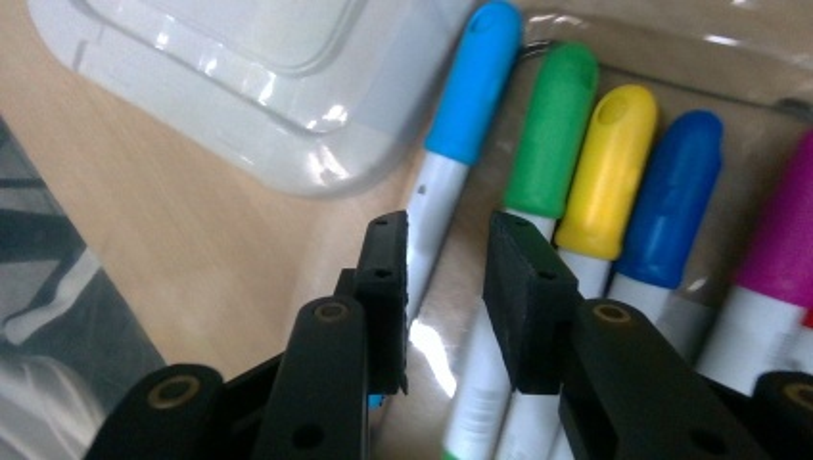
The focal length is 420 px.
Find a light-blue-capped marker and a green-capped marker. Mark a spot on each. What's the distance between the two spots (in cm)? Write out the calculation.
Light-blue-capped marker: at (470, 94), depth ≈ 12.3 cm
Green-capped marker: at (551, 135), depth ≈ 11.4 cm
Gap across the image ≈ 2.5 cm
Depth gap = 12.3 - 11.4 = 0.9 cm
Straight-line distance = √(gap across the image² + depth gap²) = √(2.5² + 0.9²) = 2.7 cm
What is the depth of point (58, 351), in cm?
19.7
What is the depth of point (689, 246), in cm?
11.1
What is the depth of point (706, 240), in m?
0.127
